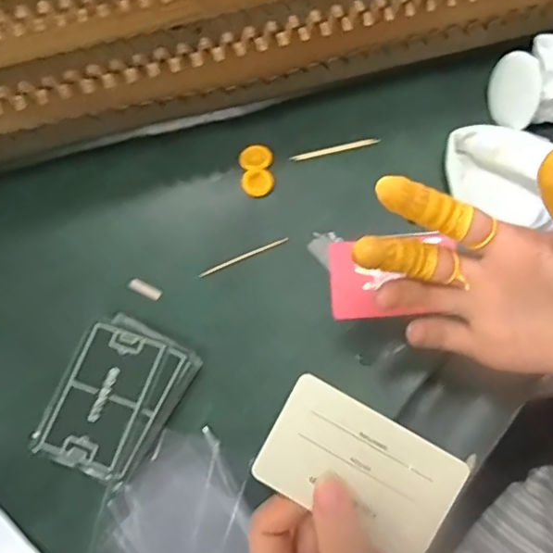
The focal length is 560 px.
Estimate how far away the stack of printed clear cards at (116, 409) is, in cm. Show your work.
Edges: (154, 329), (77, 471)
Physical size ~ 10.1 cm
Size in the image = sqrt((154 - 77)**2 + (471 - 329)**2) = 162 px
Distance = focal length * physical size / size in the image = 560 * 10.1 / 162 = 34.9 cm
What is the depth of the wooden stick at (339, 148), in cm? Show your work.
Edges: (289, 160), (378, 140)
Physical size ~ 6.7 cm
Size in the image = sqrt((378 - 289)**2 + (160 - 140)**2) = 91 px
Distance = focal length * physical size / size in the image = 560 * 6.7 / 91 = 41.2 cm
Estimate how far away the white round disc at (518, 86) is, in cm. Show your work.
Edges: (515, 50), (515, 129)
Physical size ~ 5.5 cm
Size in the image = 129 - 50 = 79 px
Distance = focal length * physical size / size in the image = 560 * 5.5 / 79 = 39.0 cm
